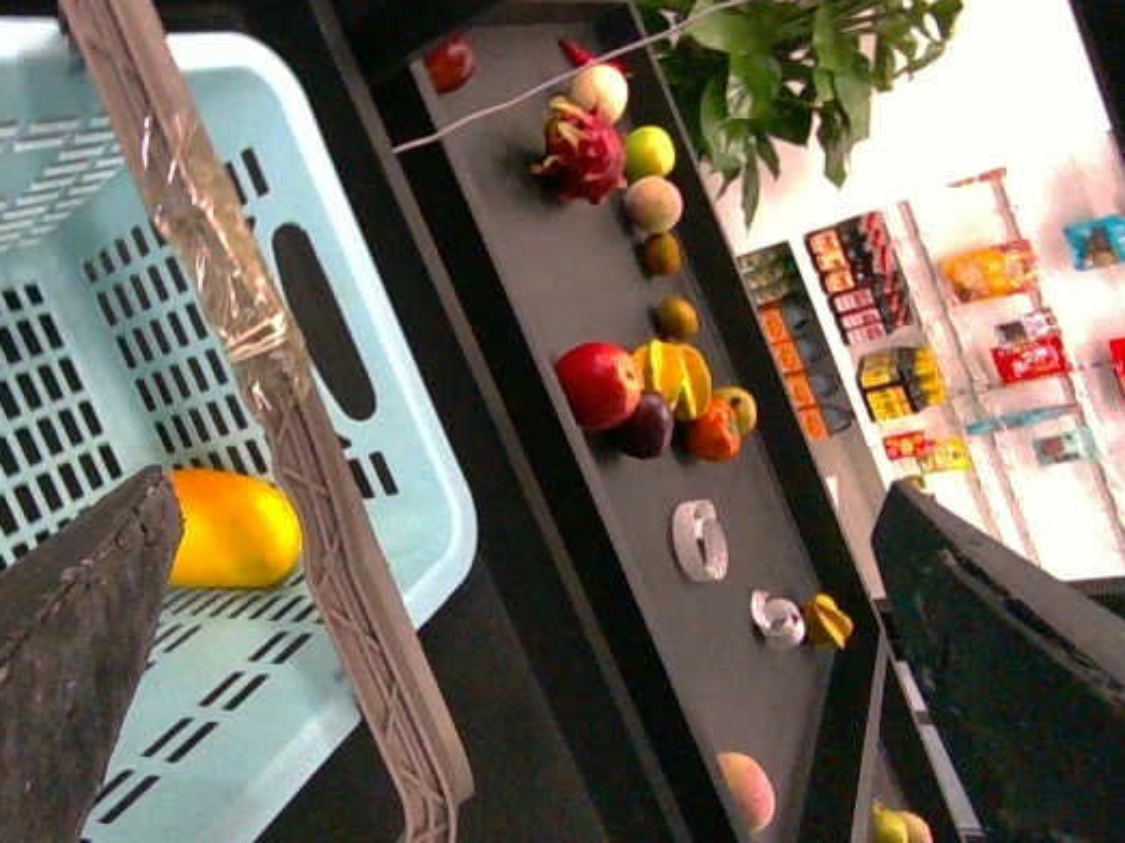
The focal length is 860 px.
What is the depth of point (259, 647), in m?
0.401
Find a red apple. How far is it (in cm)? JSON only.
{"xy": [598, 374], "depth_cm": 94.6}
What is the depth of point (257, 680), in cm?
37.5
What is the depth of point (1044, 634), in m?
0.075
